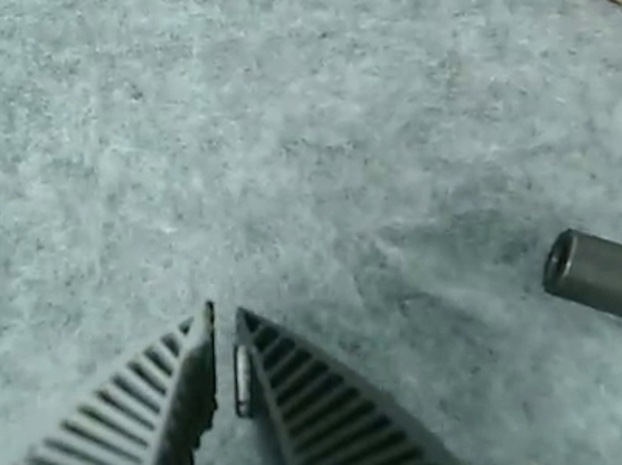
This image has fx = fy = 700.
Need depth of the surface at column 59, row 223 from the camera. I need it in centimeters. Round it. Maybe 17 centimeters.
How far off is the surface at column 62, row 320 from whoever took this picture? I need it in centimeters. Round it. 17 centimeters, roughly.
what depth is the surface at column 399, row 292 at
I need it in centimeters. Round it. Its depth is about 18 centimeters.
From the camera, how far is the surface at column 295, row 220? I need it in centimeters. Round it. The surface at column 295, row 220 sits about 18 centimeters away.
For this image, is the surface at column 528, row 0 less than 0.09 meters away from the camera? Nope
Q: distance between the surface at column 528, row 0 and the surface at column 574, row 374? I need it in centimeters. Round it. The distance is about 11 centimeters.
